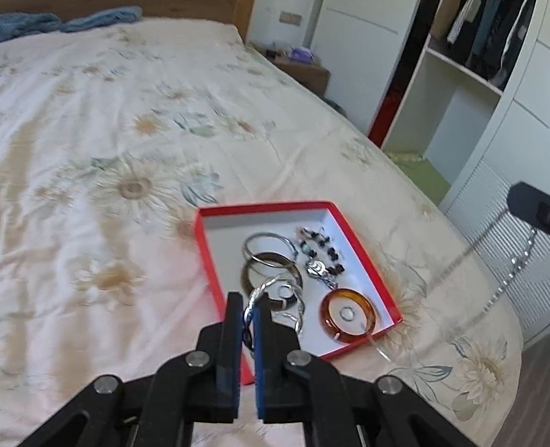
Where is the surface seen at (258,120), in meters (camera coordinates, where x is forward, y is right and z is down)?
(0.651, -0.034, -0.238)

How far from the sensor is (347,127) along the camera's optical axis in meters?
0.746

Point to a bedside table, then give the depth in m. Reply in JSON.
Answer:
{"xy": [301, 68], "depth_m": 1.643}

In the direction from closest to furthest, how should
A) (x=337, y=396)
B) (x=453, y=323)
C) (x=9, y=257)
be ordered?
(x=337, y=396) < (x=9, y=257) < (x=453, y=323)

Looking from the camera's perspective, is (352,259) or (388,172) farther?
(388,172)

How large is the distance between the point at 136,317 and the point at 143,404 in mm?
244

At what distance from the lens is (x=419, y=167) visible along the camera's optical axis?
1685mm

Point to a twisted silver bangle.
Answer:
(277, 289)

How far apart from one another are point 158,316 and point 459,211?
132.7 centimetres

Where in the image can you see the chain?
[512,274]

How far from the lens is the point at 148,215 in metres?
0.365

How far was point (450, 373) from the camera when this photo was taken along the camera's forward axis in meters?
0.305

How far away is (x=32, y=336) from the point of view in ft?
0.699

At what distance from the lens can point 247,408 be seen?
237 mm

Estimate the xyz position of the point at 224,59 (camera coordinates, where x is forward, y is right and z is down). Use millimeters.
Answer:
(1025, -186, -648)

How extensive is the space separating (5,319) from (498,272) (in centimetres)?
148.1

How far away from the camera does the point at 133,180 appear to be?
1.314 ft

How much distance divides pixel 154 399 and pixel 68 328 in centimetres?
26.1

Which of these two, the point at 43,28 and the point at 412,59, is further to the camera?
the point at 412,59

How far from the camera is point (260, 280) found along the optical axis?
0.345 m

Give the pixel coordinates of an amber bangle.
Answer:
[349,315]

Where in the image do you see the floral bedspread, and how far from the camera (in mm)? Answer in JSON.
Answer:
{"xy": [84, 188], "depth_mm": 362}

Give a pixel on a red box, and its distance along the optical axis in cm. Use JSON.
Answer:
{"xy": [365, 261], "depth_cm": 38.5}
